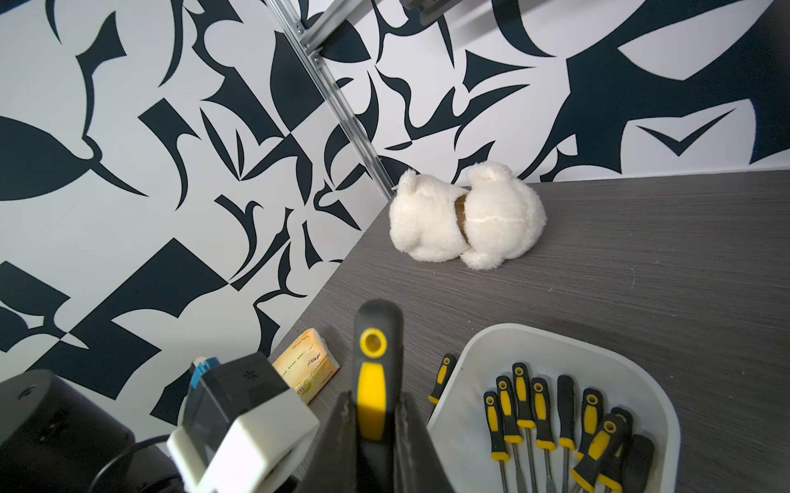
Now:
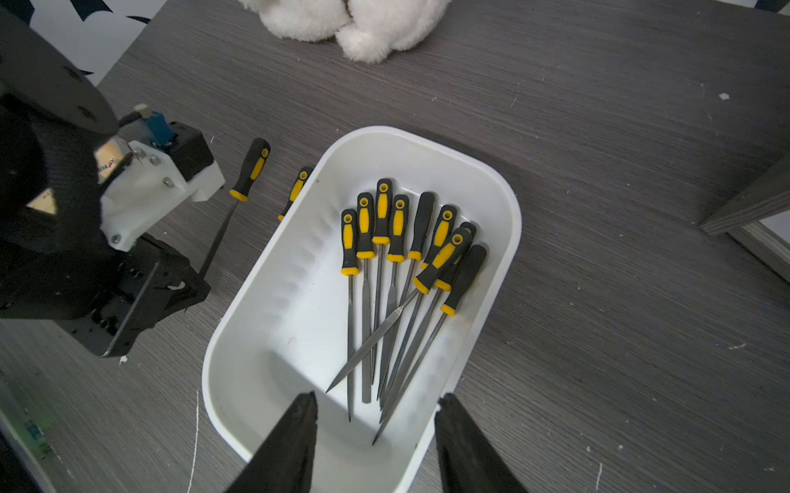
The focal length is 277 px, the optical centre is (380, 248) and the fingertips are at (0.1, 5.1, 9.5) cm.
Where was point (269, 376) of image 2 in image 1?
out of view
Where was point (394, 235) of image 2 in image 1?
[539, 419]
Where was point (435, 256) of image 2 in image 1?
[590, 445]
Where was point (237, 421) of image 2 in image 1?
out of view
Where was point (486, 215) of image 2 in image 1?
[637, 401]
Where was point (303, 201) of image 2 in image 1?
[452, 388]
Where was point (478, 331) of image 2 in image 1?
out of view
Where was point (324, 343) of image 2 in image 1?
out of view
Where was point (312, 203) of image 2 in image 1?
[459, 388]
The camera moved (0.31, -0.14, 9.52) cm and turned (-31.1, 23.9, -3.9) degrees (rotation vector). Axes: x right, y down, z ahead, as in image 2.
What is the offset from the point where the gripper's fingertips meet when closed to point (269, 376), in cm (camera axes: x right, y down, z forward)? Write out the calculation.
Same point in image 1: out of view, so can't triangulate
Estimated depth ≈ 24.1 cm
Right of the camera ≈ -9.6 cm
Down from the camera ≈ 10.4 cm
From the fingertips = (right, down, depth) - fingertips = (-9.6, 10.4, 24.1) - (0.1, 5.1, 9.5) = (-9.7, 5.3, 14.6) cm
If I closed now, would that point be between the fingertips? no
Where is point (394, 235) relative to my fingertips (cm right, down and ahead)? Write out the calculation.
Same point in image 1: (539, 419)
Lens distortion: small, but non-square pixels can throw off triangulation
Estimated depth ≈ 25.1 cm
Right of the camera = (x - centre x) · depth / focal length = (394 - 380) · 25.1 / 277 = 1.3 cm
Down from the camera = (y - centre y) · depth / focal length = (235 - 248) · 25.1 / 277 = -1.2 cm
From the fingertips = (right, down, depth) - fingertips = (1.3, -1.2, 25.1) - (0.1, 5.1, 9.5) = (1.2, -6.3, 15.6) cm
If I closed now, would that point be between the fingertips? no
